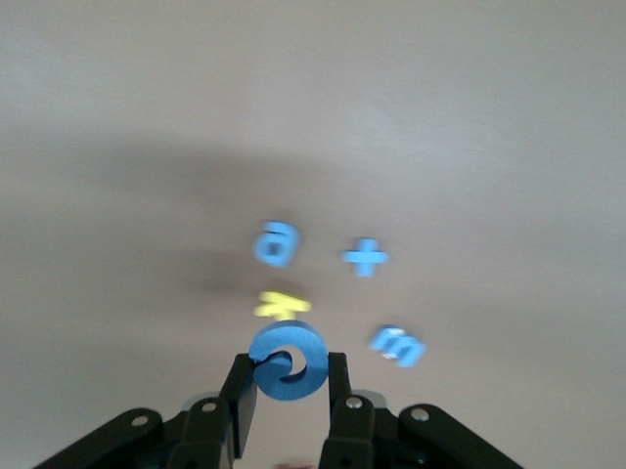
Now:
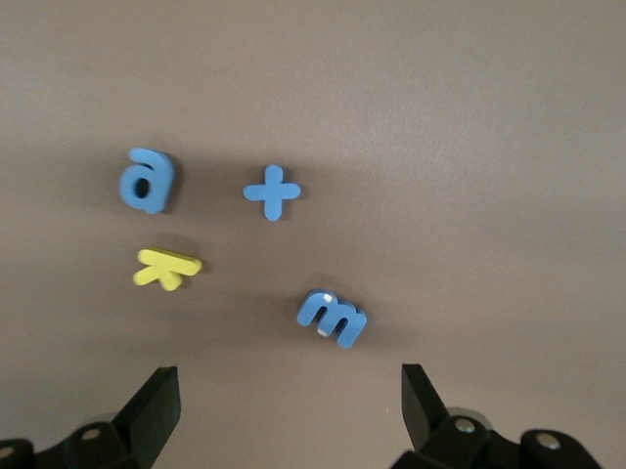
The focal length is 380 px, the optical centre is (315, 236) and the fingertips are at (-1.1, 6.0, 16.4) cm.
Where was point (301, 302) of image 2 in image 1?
[377, 333]
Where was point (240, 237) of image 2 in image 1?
[337, 286]
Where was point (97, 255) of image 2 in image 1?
[231, 293]
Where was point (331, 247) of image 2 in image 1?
[402, 296]
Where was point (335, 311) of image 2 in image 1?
[402, 341]
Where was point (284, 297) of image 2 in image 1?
[364, 329]
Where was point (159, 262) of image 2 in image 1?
[280, 301]
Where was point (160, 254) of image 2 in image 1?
[281, 296]
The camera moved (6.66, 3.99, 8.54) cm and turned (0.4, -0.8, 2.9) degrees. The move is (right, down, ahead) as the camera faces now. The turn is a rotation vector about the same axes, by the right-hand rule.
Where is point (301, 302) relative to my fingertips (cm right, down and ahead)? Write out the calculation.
Same point in image 1: (377, 333)
Lens distortion: small
With the camera's turn undone = (377, 333) rotated by (-0.4, 0.8, -2.9) degrees = (387, 333)
Shift in x = 387 - 301 = 86 px
Pixels from centre = 387 - 315 = 72 px
Depth = (focal length · move right - pixels from centre · move ahead) / shift = (380 · 6.66 - 72 · 8.54) / 86 = (2530.8 - 614.88) / 86 = 1915.92 / 86 = 22.3 cm
Right of the camera = (x - centre x) · depth / focal length = (301 - 315) · 22.3 / 380 = -0.8 cm
Down from the camera = (y - centre y) · depth / focal length = (302 - 236) · 22.3 / 380 = 3.9 cm
Offset = (right, down, depth) - fingertips = (-0.8, 3.9, 22.3) - (-1.1, 6.0, 16.4) = (0.3, -2.1, 5.9) cm
Would closing now pinch that exact spot? no
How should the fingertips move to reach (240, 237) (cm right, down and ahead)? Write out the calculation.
Same point in image 1: (337, 286)
Lens distortion: small
With the camera's turn undone = (337, 286) rotated by (-0.4, 0.8, -2.9) degrees = (345, 287)
Shift in x = 345 - 240 = 105 px
Pixels from centre = 345 - 315 = 30 px
Depth = (focal length · move right - pixels from centre · move ahead) / shift = (380 · 6.66 - 30 · 8.54) / 105 = (2530.8 - 256.2) / 105 = 2274.6 / 105 = 21.7 cm
Right of the camera = (x - centre x) · depth / focal length = (240 - 315) · 21.7 / 380 = -4.3 cm
Down from the camera = (y - centre y) · depth / focal length = (237 - 236) · 21.7 / 380 = 0.1 cm
Offset = (right, down, depth) - fingertips = (-4.3, 0.1, 21.7) - (-1.1, 6.0, 16.4) = (-3.2, -5.9, 5.3) cm
Would closing now pinch that exact spot? no
